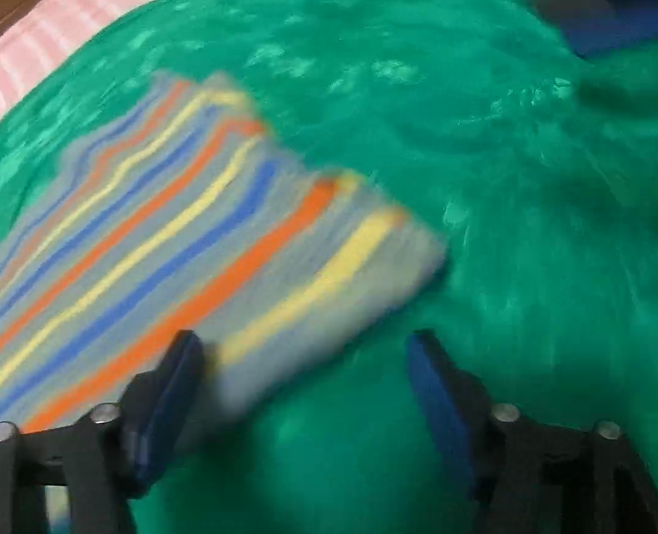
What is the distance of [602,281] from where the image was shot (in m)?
0.093

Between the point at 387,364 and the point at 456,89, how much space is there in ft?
0.415

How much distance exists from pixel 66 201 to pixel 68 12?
1193 mm

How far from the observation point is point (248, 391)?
105mm

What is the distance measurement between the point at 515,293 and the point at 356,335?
0.158 feet

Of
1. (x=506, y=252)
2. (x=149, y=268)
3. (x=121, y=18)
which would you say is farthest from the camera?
(x=121, y=18)

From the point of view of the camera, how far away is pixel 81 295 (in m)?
0.146

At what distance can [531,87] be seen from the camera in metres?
0.141

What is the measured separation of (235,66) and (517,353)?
248 mm

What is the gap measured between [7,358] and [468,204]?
21.9 cm

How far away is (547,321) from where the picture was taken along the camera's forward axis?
3.66 inches

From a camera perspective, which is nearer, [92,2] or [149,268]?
[149,268]

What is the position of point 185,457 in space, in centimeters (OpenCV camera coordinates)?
(-4.3, 6.0, 10.1)

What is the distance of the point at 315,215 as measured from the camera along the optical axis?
133mm

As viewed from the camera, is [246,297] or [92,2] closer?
[246,297]

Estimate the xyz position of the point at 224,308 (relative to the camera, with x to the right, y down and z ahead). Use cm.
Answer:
(-3.4, 1.4, 12.1)

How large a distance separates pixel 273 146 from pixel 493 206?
0.101m

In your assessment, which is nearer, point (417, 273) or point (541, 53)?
point (417, 273)

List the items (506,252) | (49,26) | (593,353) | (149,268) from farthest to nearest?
(49,26) → (149,268) → (506,252) → (593,353)

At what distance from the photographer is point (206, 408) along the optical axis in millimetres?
102

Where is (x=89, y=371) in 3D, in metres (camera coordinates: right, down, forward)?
(-0.090, 0.042, 0.121)

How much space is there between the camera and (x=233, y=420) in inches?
4.08

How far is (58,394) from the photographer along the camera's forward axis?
0.387ft
